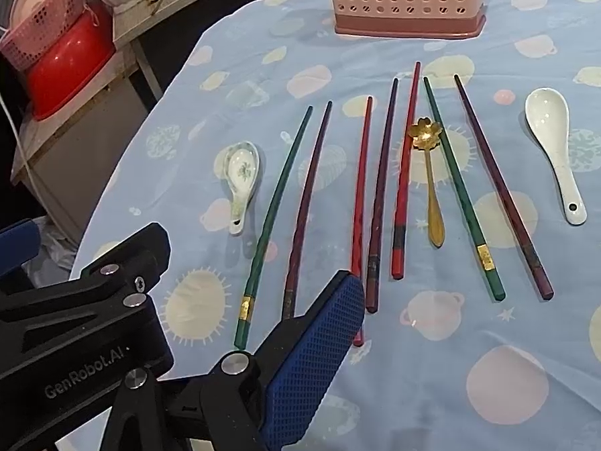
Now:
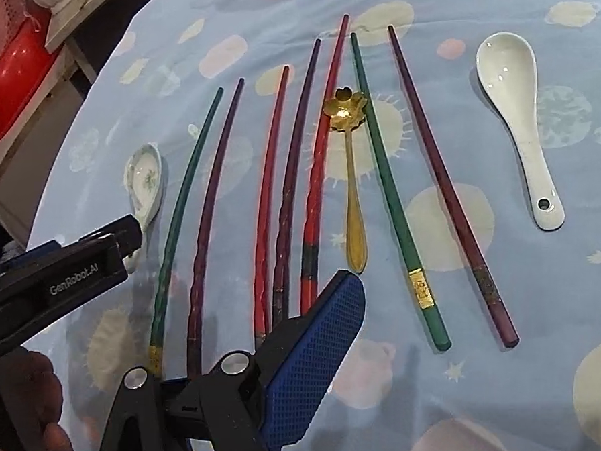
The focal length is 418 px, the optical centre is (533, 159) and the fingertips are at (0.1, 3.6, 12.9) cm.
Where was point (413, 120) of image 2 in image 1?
[477, 146]
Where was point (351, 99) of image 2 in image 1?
[430, 127]
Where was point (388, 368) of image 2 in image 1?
[457, 311]
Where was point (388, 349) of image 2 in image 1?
[458, 297]
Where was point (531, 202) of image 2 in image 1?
[563, 206]
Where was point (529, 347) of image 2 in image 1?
[560, 300]
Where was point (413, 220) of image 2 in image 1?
[479, 213]
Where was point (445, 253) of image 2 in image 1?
[502, 236]
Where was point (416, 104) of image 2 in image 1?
[480, 134]
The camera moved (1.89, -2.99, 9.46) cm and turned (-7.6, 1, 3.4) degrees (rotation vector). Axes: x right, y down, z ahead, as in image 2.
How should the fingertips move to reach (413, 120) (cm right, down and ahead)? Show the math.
Same point in image 1: (477, 146)
Lens distortion: too large to triangulate
Estimated depth: about 24.7 cm
Right of the camera: about -7.3 cm
Down from the camera: about -2.4 cm
From the fingertips = (right, down, depth) - fingertips = (-7.3, -2.4, 24.7) - (0.1, 3.6, 12.9) = (-7.4, -6.0, 11.8) cm
Between the fingers? no
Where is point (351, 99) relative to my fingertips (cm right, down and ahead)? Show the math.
Same point in image 1: (430, 127)
Lens distortion: too large to triangulate
Estimated depth: about 24.2 cm
Right of the camera: about -11.4 cm
Down from the camera: about -3.7 cm
From the fingertips = (right, down, depth) - fingertips = (-11.4, -3.7, 24.2) - (0.1, 3.6, 12.9) = (-11.5, -7.3, 11.3) cm
Between the fingers? no
